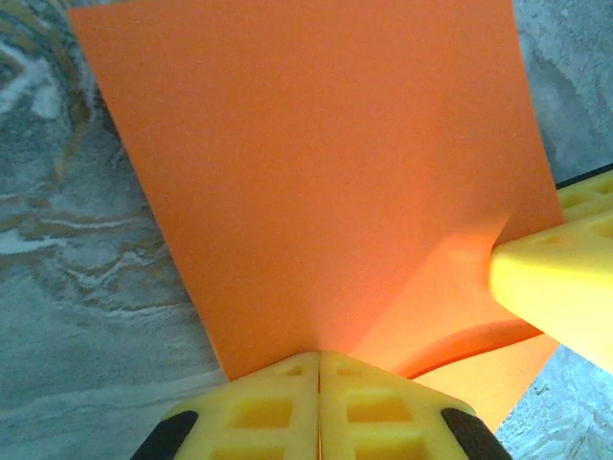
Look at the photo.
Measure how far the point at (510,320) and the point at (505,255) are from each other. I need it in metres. 0.030
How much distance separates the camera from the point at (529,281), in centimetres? 9.3
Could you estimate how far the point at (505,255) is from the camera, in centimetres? 9.8
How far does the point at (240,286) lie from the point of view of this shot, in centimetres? 7.5
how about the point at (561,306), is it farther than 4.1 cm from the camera Yes
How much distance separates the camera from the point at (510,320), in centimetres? 11.6
